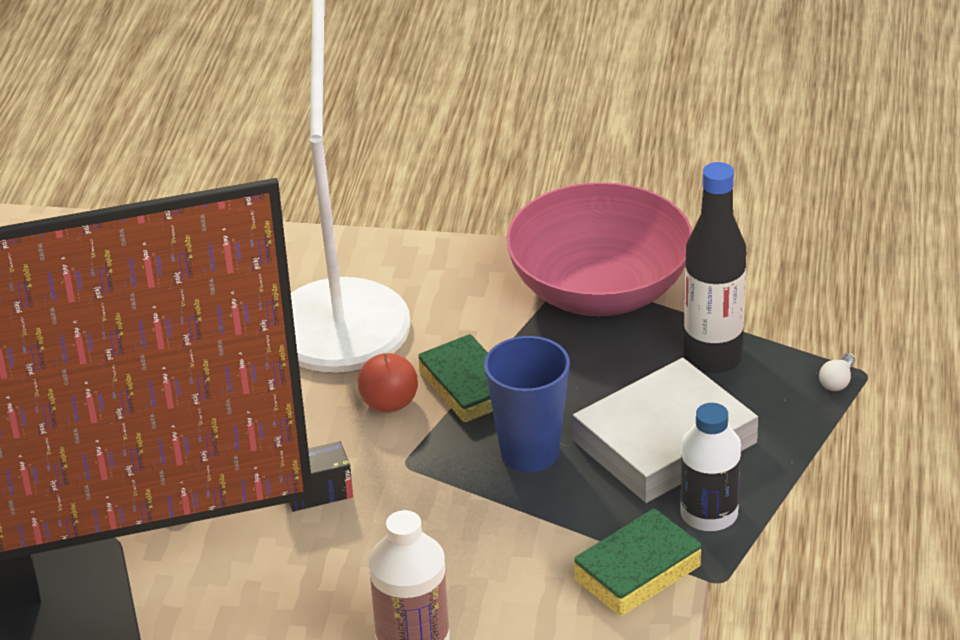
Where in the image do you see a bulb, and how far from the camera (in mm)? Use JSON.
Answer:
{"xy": [837, 373], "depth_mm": 2392}

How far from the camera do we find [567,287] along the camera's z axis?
2555mm

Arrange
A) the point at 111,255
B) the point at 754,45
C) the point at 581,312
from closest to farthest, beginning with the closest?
the point at 111,255 → the point at 581,312 → the point at 754,45

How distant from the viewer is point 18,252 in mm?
1955

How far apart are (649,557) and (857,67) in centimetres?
221.3

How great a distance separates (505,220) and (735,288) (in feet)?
5.16

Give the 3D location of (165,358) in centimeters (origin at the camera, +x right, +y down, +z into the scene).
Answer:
(-27.0, 3.3, 205.9)

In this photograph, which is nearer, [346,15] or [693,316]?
[693,316]

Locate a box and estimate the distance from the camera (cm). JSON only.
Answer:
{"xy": [654, 426], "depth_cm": 232.9}

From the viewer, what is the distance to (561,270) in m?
2.58

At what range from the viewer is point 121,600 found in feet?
7.25

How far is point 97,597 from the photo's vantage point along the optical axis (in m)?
2.21

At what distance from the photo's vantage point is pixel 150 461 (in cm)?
212.5

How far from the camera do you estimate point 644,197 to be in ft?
8.47

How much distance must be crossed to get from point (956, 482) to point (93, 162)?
1.59 meters

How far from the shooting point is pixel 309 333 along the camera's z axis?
2.49 metres

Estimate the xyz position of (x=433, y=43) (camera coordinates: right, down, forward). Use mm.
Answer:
(-85, -503, 4361)

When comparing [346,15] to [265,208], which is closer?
[265,208]

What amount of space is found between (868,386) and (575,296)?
4.029 feet
